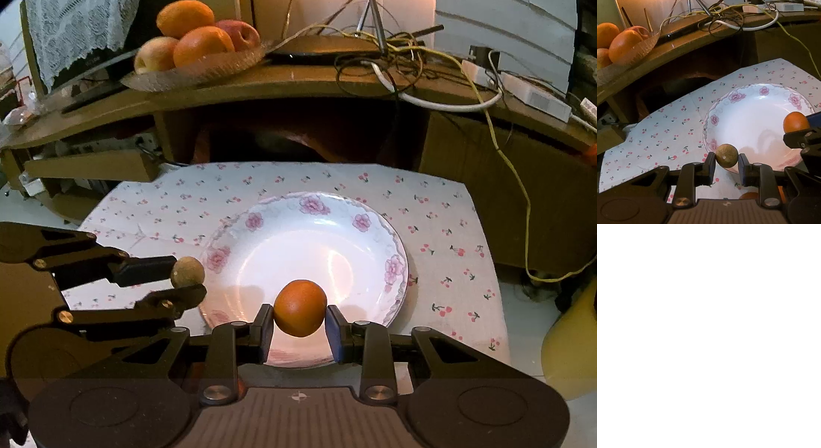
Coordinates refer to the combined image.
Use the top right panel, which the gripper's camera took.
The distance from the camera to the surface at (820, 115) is 5.1 inches.
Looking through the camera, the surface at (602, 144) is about 13.1 inches away.
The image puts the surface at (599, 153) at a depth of 13.6 inches.
